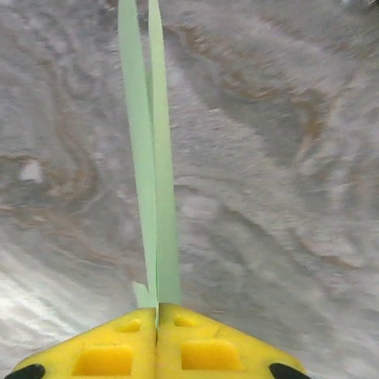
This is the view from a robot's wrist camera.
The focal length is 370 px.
What's the distance to the spot at (196, 256) from the camera position? Use a full sentence.
The spot at (196, 256) has a depth from the camera of 8.9 inches.
What's the distance to the spot at (370, 377) from the camera position? Use a full sentence.
The spot at (370, 377) has a depth from the camera of 7.6 inches.
What's the distance to the spot at (76, 2) from the camera position? Use a full sentence.
The spot at (76, 2) has a depth from the camera of 11.4 inches.
What's the distance to the spot at (290, 263) from the camera position? Use a full sentence.
The spot at (290, 263) has a depth from the camera of 8.4 inches.
What's the distance to the spot at (364, 186) from the camera position? Use a full sentence.
The spot at (364, 186) has a depth from the camera of 8.3 inches.
What's the distance to the spot at (235, 70) from the camera position? Use a full sentence.
The spot at (235, 70) has a depth from the camera of 9.6 inches.
the depth at the spot at (286, 106)? Use a full sentence.
The camera sees the spot at (286, 106) at a depth of 9.1 inches.
How far from the spot at (76, 2) is the spot at (290, 263)? Use a full sentence.
Measured in 3D, the distance from the spot at (290, 263) to the spot at (76, 2) is 10.2 inches.
